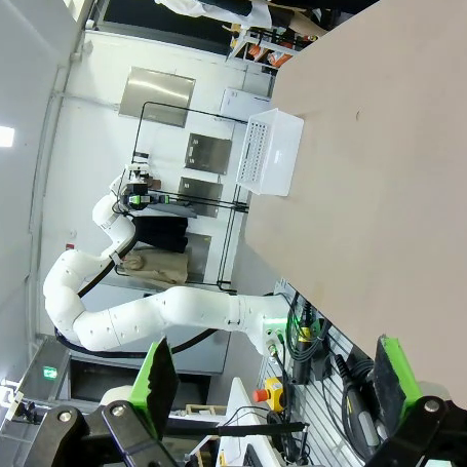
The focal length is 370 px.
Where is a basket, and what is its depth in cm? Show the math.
Position in the image: (272, 154)
Endpoints: (261, 194), (278, 110)
Span in pixels = sqrt((278 - 261)^2 + (194 - 110)^2) = 86 px
Real span ≈ 19.8 cm
Distance = focal length * real span / span in pixels = 370 * 19.8 / 86 = 85.2 cm
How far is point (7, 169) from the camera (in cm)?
252.0
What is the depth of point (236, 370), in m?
3.908
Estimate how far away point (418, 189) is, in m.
0.455
